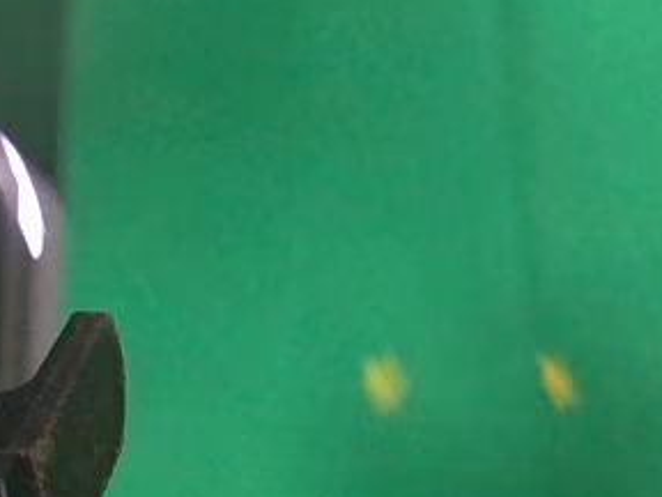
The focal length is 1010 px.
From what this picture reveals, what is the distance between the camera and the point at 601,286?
35.4 cm

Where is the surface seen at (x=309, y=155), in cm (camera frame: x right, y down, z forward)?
(-0.8, -3.5, 38.4)

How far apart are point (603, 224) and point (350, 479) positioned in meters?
0.129

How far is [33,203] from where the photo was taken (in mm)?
398

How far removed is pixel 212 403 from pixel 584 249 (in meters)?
0.146

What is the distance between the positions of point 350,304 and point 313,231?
0.031 metres

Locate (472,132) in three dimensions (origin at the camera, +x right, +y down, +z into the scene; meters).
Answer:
(0.053, -0.043, 0.375)

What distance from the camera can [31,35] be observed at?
41.6 cm

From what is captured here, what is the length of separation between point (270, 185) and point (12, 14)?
0.134m

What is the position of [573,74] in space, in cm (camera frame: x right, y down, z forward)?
(9.1, -6.5, 37.4)

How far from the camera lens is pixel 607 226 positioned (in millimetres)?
359

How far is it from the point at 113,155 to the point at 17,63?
0.195ft

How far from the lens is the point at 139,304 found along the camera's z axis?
0.381m

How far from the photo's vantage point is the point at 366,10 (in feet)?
1.291

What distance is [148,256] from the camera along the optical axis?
38.5cm

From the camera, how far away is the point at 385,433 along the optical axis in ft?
1.162

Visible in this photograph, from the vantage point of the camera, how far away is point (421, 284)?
1.196 feet
